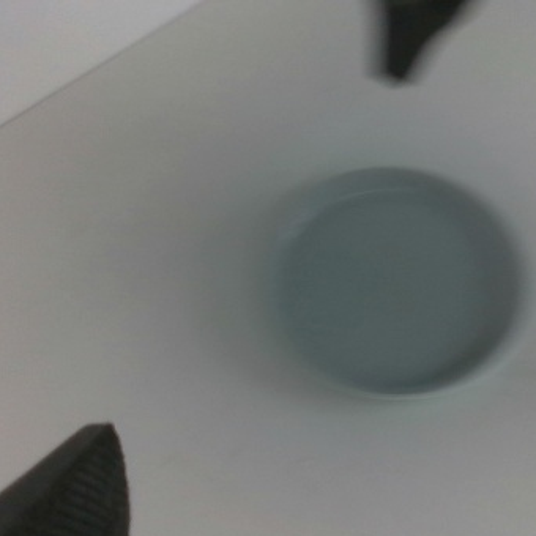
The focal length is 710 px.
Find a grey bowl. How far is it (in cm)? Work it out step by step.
Location: (398, 267)
Endpoints: (273, 282), (521, 282)
Span in the image = 521 − 273 = 248 px
Physical span ≈ 18.0 cm
Distance from the camera = focal length × physical span / span in the image = 710 × 18.0 / 248 = 51.5 cm
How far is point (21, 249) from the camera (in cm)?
56.3
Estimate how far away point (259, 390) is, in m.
0.486
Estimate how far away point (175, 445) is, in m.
0.468
